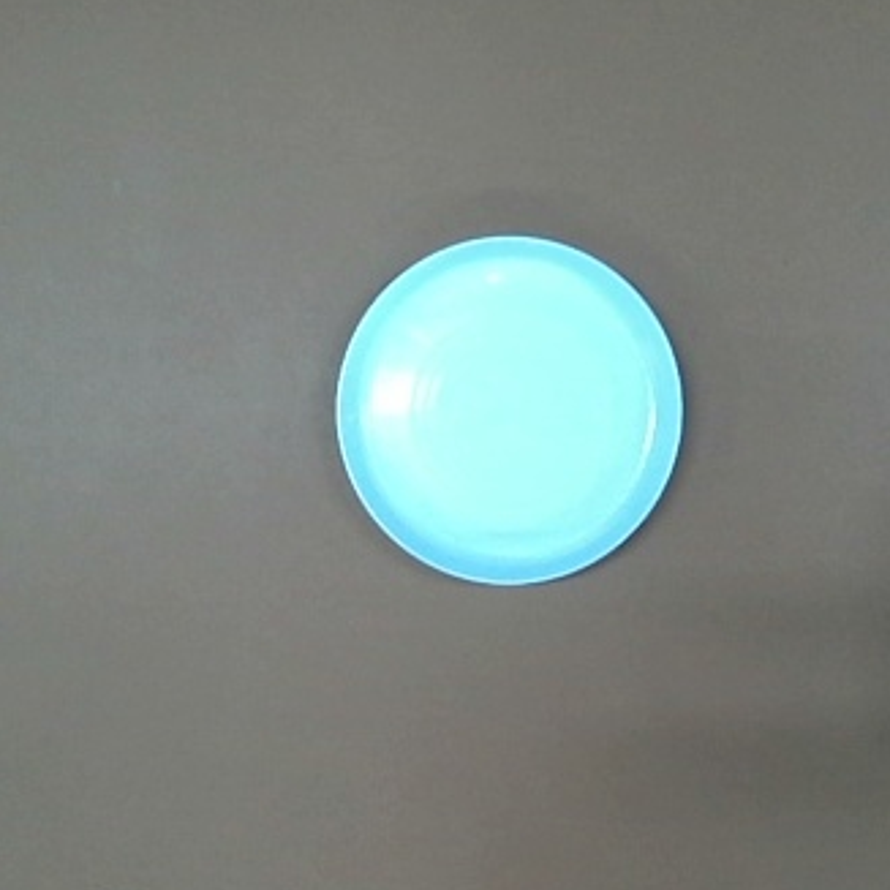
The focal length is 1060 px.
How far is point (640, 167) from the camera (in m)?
0.572
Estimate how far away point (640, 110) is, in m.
0.570
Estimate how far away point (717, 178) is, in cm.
57.2
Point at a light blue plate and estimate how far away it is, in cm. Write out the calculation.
Location: (510, 390)
Opposite edges: (510, 238), (510, 583)
Span in pixels = 583 - 238 = 345 px
Physical span: about 18.6 cm
Distance from the camera = focal length * physical span / span in pixels = 1060 * 18.6 / 345 = 57.1 cm
